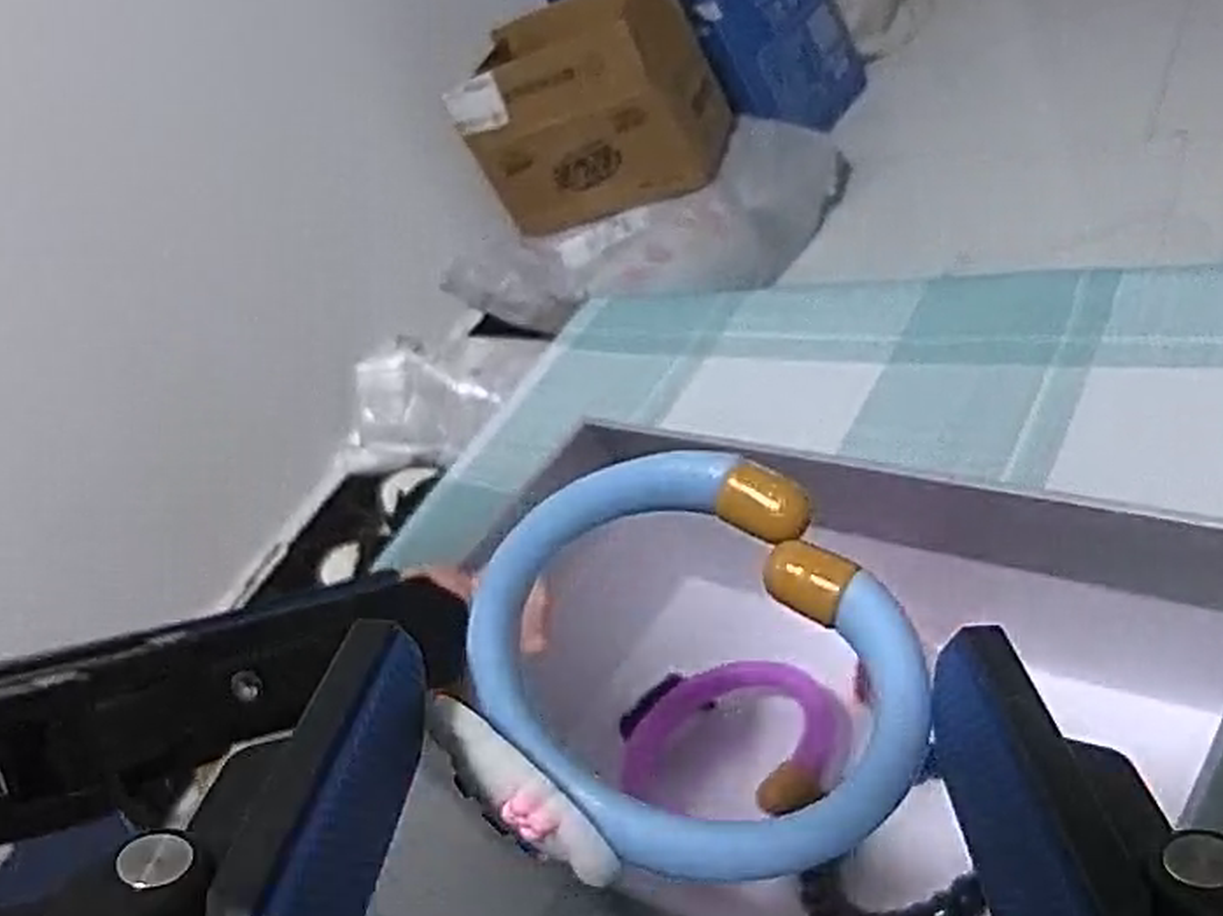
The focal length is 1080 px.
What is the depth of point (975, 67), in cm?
144.6
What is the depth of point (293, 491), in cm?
115.6
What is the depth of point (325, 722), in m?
0.09
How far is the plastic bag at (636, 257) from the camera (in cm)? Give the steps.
Real size ≈ 44.7 cm
Endpoints: (505, 320), (841, 159)
Size in pixels = √((841 − 505)² + (320 − 159)²) = 373 px
Depth = focal length × real size / size in pixels = 1080 × 44.7 / 373 = 129.4 cm
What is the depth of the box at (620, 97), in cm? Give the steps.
Real size ≈ 28.8 cm
Endpoints: (479, 162), (704, 59)
Size in pixels = √((704 − 479)² + (162 − 59)²) = 247 px
Depth = focal length × real size / size in pixels = 1080 × 28.8 / 247 = 125.9 cm
